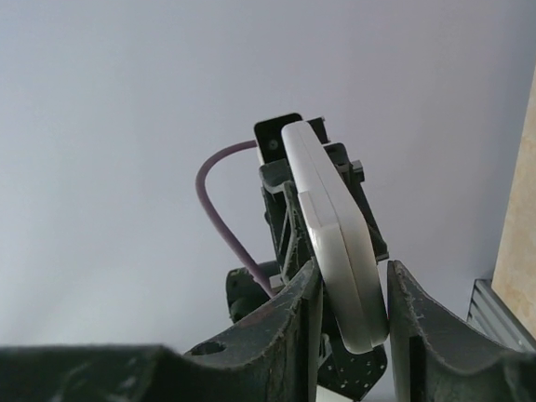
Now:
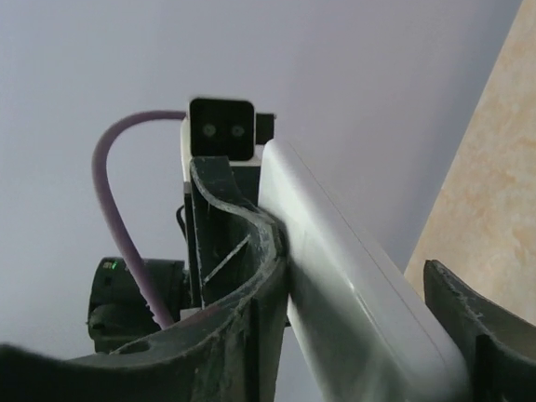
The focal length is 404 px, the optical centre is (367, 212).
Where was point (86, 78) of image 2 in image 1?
[181, 116]
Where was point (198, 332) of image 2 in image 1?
on the gripper
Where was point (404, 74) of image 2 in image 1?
[455, 30]
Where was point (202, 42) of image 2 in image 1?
[262, 57]
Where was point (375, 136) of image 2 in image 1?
[440, 100]
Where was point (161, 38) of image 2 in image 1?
[229, 64]
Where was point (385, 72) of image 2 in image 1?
[435, 33]
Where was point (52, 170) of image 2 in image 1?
[175, 198]
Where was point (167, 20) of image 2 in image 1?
[230, 47]
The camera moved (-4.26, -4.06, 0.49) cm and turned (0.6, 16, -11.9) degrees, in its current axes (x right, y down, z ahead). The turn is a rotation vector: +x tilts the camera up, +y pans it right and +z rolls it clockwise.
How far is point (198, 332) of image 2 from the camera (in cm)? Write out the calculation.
Match in image 1: it moves with the camera, so can't triangulate
Depth by eye ≈ 8.1 cm
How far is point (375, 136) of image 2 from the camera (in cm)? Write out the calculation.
Match in image 1: (440, 100)
Lens distortion: small
Without the rotation = (440, 100) rotated by (-0.6, -16, 11.9) degrees = (348, 112)
Disparity in x = 348 − 375 = -27 px
Pixels from centre = 348 − 367 = -19 px
Depth = (focal length × move right − pixels from centre × move ahead) ÷ disparity = (404 × (-4.26) − (-19) × 0.49) ÷ (-27) = (-1721.04 − (-9.31)) ÷ (-27) = -1711.73 ÷ (-27) = 63.4 cm
